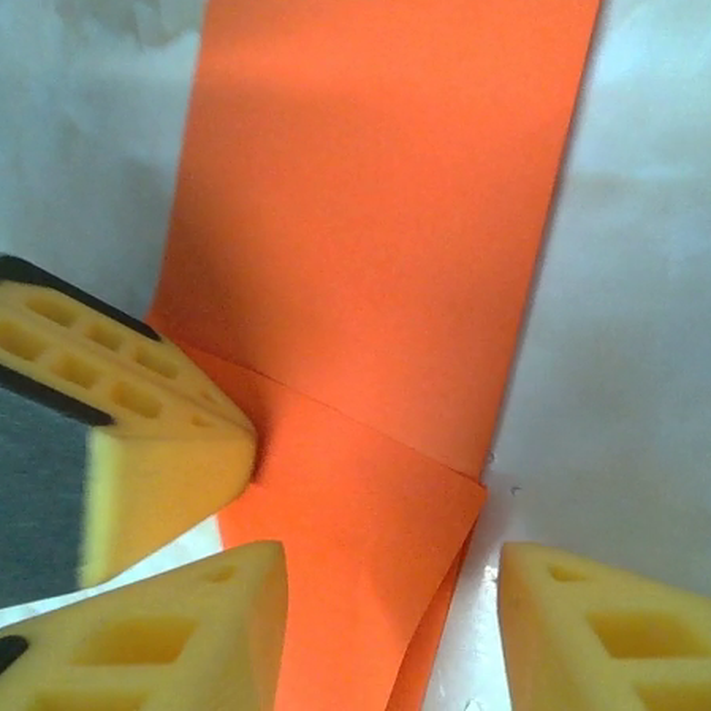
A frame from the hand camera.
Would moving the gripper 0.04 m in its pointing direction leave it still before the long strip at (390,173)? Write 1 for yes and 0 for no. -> 1
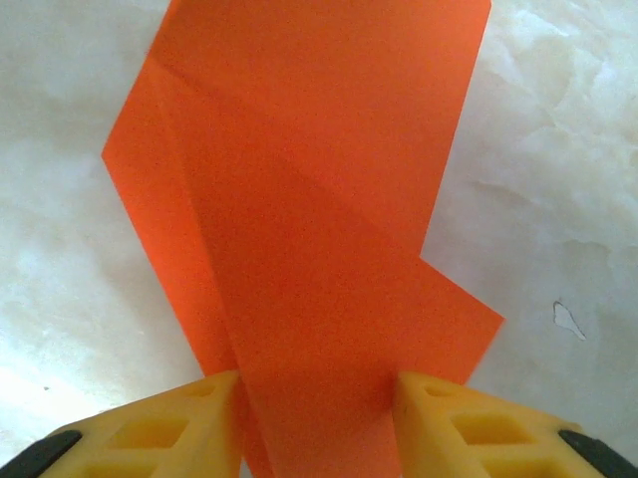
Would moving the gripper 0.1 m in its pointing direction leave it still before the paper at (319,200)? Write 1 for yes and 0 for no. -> 0
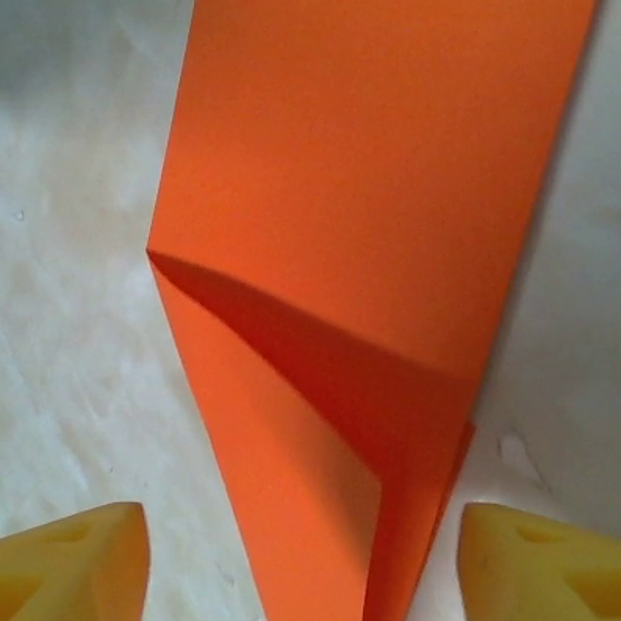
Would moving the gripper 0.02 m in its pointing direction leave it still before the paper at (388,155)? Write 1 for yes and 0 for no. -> 1
